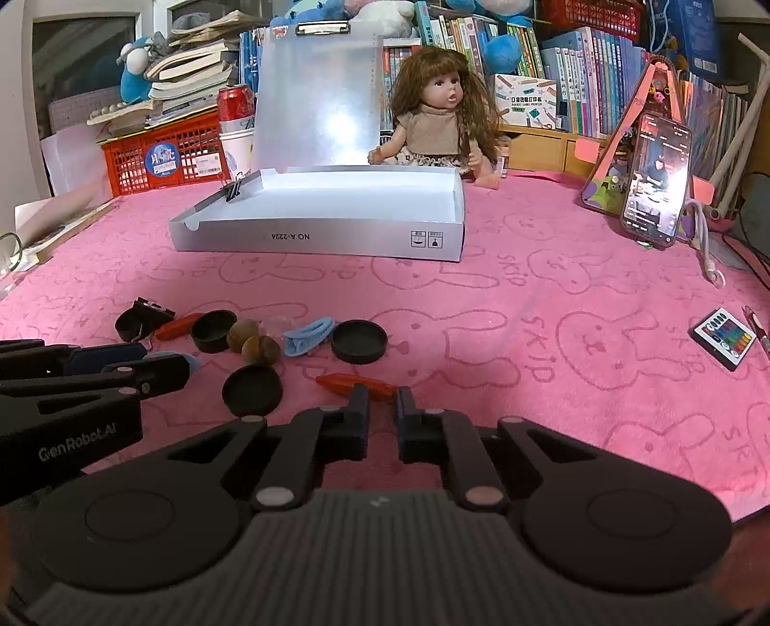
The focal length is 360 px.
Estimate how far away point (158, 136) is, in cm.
59.0
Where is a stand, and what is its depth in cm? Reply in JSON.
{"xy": [612, 175], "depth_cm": 39.7}
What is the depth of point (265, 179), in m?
0.506
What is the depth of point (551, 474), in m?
0.059
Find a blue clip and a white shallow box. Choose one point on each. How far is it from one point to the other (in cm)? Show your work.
Blue clip: pixel (306, 335), depth ≈ 20.4 cm
White shallow box: pixel (317, 236), depth ≈ 30.3 cm
Gap in the image plane ≈ 7.9 cm
Depth gap = 30.3 - 20.4 = 9.9 cm
Distance = √(gap in the image plane² + depth gap²) = √(7.9² + 9.9²) = 12.7 cm
